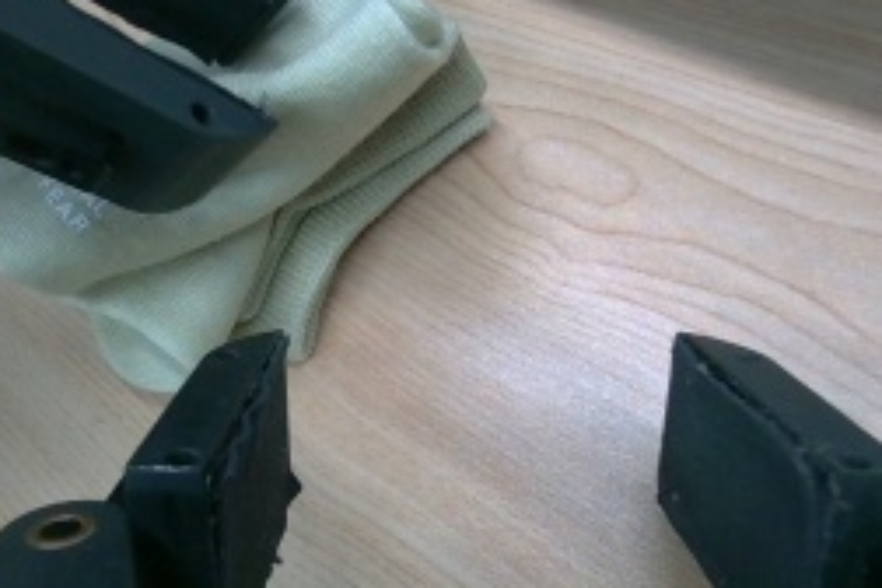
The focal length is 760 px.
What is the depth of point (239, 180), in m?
0.109
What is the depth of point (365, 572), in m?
0.132
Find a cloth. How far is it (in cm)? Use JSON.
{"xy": [372, 78], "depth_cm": 10.2}
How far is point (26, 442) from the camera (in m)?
0.163
